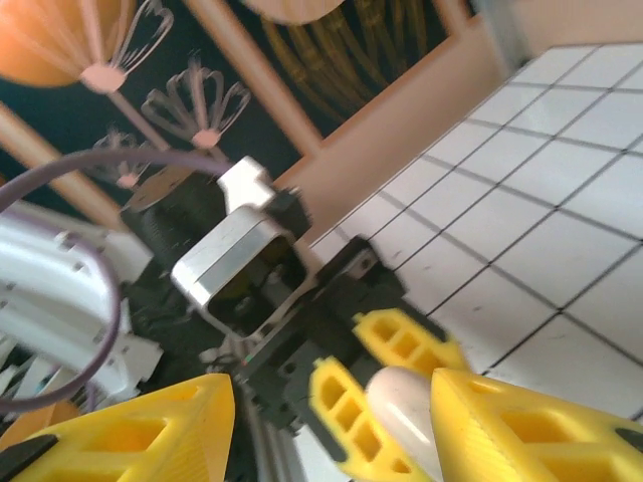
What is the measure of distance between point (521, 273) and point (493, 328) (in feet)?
0.234

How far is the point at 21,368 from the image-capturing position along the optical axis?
1.150 m

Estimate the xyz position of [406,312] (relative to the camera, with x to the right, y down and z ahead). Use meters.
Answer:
(0.037, 0.029, 0.171)

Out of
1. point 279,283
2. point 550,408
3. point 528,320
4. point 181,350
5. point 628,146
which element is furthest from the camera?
point 628,146

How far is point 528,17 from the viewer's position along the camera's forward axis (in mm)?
695

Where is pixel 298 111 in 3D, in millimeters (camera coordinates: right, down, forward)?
(-39, -235, 700)

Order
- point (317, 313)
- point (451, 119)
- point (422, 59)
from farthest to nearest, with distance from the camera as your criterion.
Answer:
1. point (451, 119)
2. point (422, 59)
3. point (317, 313)

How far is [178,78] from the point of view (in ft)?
2.052

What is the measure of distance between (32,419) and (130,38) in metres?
0.735

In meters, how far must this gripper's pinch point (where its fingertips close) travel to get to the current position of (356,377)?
0.111

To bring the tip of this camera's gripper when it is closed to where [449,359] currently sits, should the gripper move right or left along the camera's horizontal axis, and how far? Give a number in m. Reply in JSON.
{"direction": "right", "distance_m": 0.049}

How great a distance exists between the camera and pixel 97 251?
0.944 feet

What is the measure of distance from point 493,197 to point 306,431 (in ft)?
1.232

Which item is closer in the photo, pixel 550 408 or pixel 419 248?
pixel 550 408

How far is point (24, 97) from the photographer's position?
57.5 cm

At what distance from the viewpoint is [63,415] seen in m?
0.728

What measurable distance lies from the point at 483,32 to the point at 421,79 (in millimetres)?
150

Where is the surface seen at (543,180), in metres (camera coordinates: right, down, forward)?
(0.278, -0.081, 0.493)

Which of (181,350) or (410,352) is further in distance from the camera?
(181,350)

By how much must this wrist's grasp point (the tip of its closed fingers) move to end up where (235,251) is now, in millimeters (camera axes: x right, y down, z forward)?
(-33, -32, 48)

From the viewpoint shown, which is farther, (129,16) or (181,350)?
(129,16)

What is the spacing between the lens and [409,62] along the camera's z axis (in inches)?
28.49

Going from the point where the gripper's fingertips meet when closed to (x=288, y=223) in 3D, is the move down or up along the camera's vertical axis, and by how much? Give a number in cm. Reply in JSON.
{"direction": "up", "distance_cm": 4.3}

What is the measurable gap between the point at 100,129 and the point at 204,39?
21.5 cm

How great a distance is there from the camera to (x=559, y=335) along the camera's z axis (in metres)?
0.353

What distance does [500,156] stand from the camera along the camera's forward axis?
1.890 ft

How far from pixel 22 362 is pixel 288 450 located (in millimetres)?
1149
